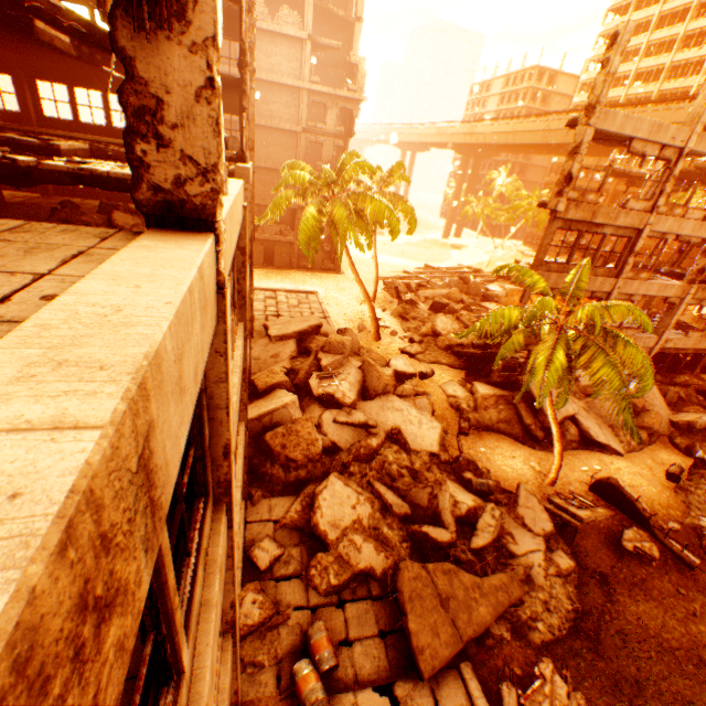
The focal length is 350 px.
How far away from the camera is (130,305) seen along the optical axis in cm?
143

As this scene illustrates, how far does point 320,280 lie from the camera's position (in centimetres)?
3481

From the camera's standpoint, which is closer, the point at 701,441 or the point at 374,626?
the point at 374,626

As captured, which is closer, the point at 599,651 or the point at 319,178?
the point at 599,651

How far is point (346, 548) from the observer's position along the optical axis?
1003cm

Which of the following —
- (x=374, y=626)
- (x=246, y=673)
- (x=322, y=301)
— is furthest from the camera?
(x=322, y=301)

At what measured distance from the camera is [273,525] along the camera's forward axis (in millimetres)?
10680

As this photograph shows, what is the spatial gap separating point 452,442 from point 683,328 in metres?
18.1

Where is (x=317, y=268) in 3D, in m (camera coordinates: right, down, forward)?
(-3.76, -8.85, 37.03)

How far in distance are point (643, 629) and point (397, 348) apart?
1591cm

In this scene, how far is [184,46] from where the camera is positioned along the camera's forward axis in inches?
83.4

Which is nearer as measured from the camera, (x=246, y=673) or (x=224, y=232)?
(x=224, y=232)

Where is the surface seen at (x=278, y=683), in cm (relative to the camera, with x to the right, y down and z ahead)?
(-164, 730, 780)

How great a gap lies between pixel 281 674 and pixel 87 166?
11.4 m

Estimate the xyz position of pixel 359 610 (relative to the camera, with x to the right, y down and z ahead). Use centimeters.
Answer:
(16, 668, 915)

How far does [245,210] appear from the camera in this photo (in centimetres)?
714

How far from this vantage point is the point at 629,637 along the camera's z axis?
10.2 meters

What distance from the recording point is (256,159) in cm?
3106

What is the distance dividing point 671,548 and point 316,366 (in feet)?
48.8

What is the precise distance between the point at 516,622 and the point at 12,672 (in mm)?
12628

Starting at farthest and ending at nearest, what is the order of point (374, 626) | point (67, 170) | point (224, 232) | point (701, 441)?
point (701, 441), point (374, 626), point (67, 170), point (224, 232)

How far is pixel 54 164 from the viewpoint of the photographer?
635cm

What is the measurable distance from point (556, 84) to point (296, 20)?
65.2 m
